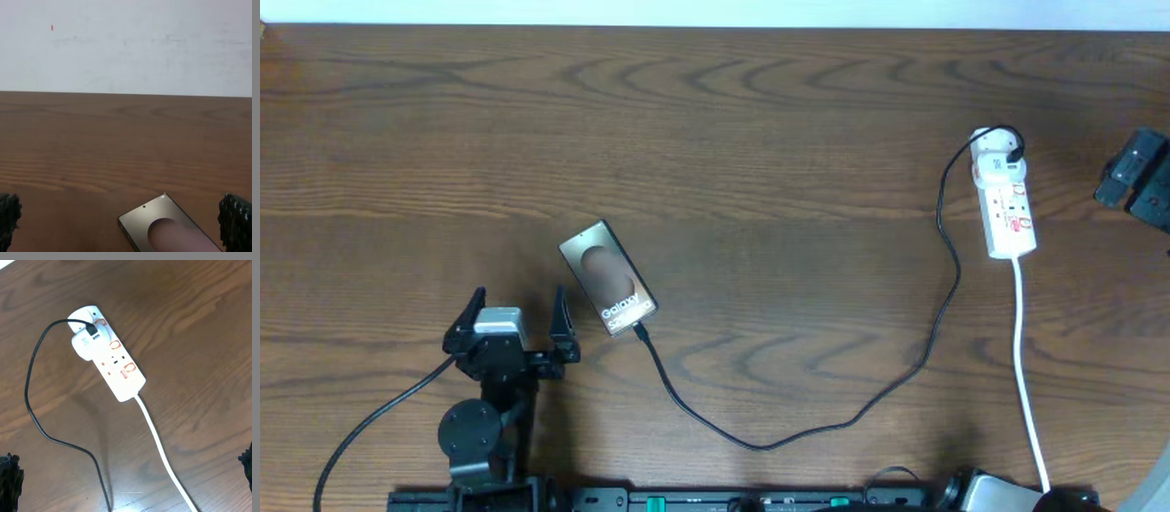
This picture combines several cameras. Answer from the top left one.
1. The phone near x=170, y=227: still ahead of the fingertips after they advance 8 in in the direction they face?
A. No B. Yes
A. No
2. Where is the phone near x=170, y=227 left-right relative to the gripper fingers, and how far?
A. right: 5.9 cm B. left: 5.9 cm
A. right: 5.9 cm
